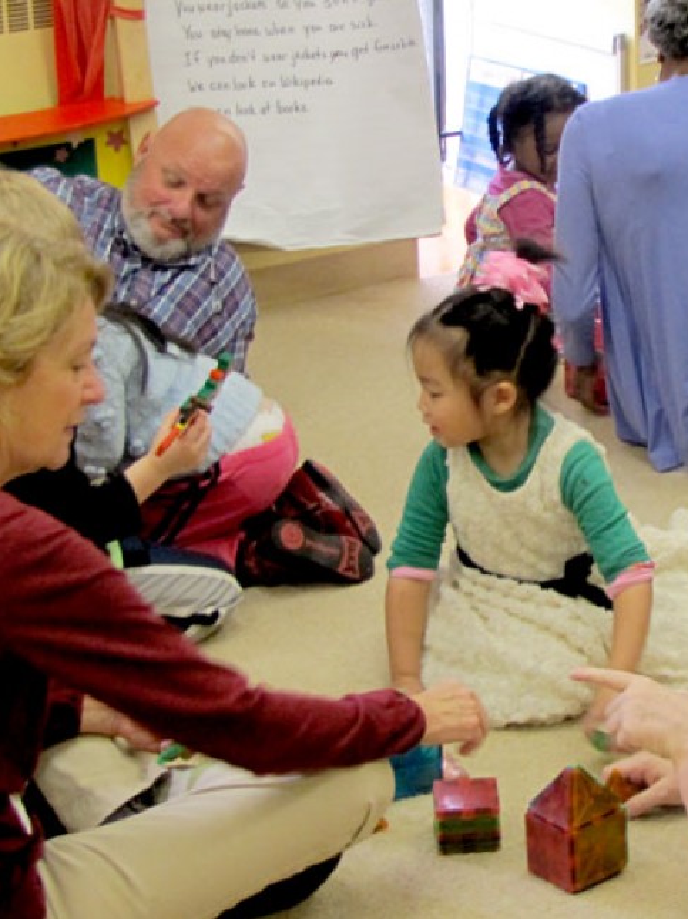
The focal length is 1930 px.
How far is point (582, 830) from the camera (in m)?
2.256
